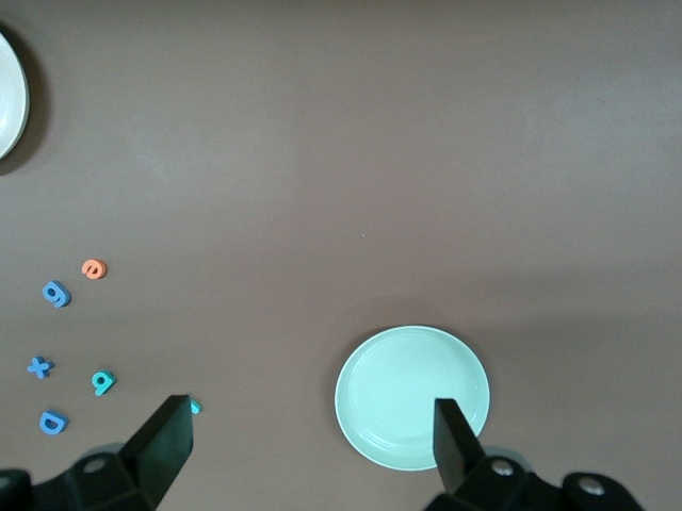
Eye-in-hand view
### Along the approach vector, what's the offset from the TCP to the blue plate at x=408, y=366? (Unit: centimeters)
Looking down the gripper's axis, the fingertips are behind the blue plate at x=408, y=366 by 36.7 cm.

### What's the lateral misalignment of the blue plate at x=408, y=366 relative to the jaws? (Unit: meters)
The side offset from the fingertips to the blue plate at x=408, y=366 works out to 0.100 m to the right.

